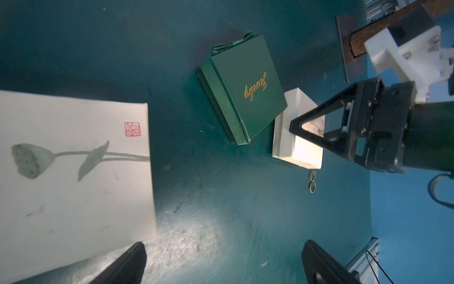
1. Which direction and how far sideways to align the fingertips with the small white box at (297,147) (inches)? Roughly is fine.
right: 4 in
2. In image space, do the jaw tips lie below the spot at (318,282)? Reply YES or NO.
NO
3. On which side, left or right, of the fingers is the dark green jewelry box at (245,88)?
right
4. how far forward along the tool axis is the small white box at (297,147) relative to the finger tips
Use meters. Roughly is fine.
0.12 m
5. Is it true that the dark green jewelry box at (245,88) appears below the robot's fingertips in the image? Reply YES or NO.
NO
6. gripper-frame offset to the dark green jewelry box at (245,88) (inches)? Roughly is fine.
right: 1 in, up: 3 in, forward: 4 in
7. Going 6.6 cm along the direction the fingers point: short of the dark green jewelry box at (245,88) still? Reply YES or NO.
YES
